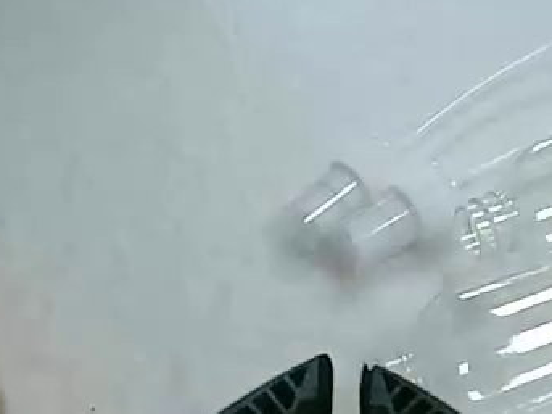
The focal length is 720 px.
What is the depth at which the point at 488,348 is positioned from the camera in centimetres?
24.7

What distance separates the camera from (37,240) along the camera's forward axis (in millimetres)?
304

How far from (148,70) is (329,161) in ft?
0.355

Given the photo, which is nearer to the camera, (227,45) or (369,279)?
(369,279)

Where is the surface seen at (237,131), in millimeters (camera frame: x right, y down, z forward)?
(-16, -33, 328)

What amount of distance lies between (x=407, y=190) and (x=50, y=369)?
0.148m

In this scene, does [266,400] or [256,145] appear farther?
[256,145]

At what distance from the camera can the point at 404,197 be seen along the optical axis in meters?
0.288

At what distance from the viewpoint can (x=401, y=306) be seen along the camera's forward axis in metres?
0.262

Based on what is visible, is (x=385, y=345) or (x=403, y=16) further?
(x=403, y=16)

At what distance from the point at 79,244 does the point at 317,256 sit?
0.095 meters

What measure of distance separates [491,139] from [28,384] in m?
0.202

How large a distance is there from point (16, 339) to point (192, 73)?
14.8cm

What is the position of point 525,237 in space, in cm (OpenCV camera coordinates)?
(9.6, 1.1, 27.2)

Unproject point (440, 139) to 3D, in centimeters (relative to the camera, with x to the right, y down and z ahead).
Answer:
(7.0, -2.9, 30.6)

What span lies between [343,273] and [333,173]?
0.049 m

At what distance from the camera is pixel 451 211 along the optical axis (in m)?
0.282

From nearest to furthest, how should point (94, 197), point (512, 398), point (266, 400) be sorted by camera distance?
point (266, 400) → point (512, 398) → point (94, 197)

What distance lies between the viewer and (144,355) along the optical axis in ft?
0.869

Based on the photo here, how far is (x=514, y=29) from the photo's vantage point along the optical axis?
343 millimetres

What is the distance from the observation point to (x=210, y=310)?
0.893 ft

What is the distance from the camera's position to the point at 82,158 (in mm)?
330

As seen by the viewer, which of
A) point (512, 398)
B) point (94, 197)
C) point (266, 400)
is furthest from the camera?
point (94, 197)
